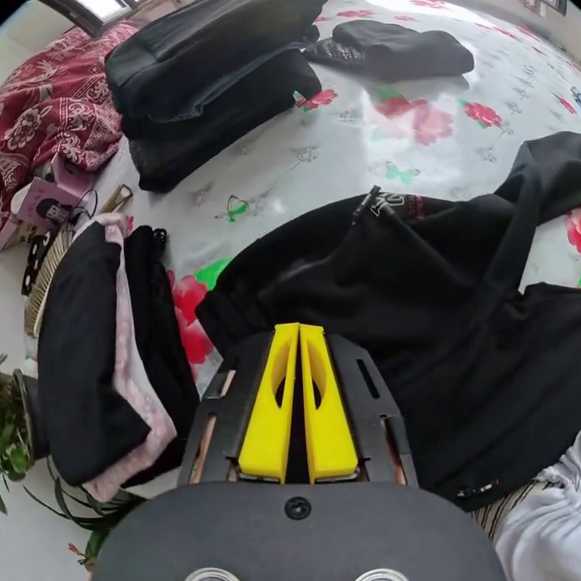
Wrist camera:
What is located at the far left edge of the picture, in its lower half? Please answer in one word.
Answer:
Plant
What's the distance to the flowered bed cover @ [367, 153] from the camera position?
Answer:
Approximately 0.293 m.
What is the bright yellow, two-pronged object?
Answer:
The gripper's jaws
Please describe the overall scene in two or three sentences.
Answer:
A gripper is positioned over a surface covered with a white, floral-patterned sheet. Several dark garments lie on it, some folded in piles and one spread out loosely. A red patterned fabric is visible at the upper left, and green foliage appears at the lower left.
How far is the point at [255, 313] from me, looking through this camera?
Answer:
Approximately 0.257 m.
